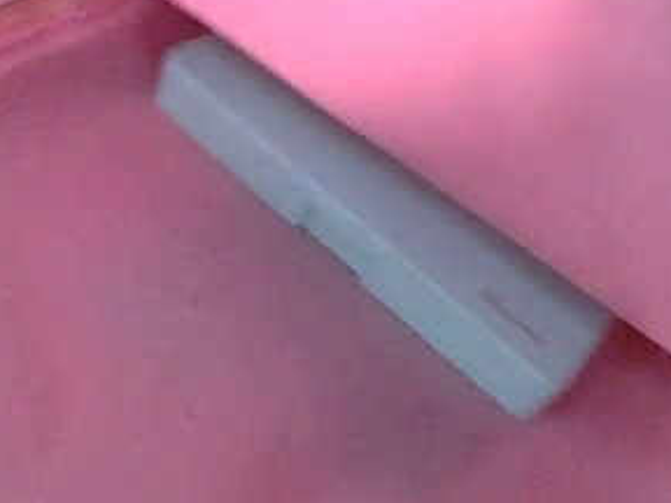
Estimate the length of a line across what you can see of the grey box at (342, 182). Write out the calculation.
Real span ≈ 18.1 cm
Opposite edges: (182, 49), (574, 376)
Span in the image = √((574 − 182)² + (376 − 49)²) = 510 px
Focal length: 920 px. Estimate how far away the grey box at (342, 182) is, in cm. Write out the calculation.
Depth = focal length × real span ÷ span in the image = 920 × 18.1 ÷ 510 = 32.7 cm
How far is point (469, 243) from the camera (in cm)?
32.5
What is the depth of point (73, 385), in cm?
25.5
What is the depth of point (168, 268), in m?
0.295
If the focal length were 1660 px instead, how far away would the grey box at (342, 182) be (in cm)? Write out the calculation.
Depth = focal length × real span ÷ span in the image = 1660 × 18.1 ÷ 510 = 58.9 cm
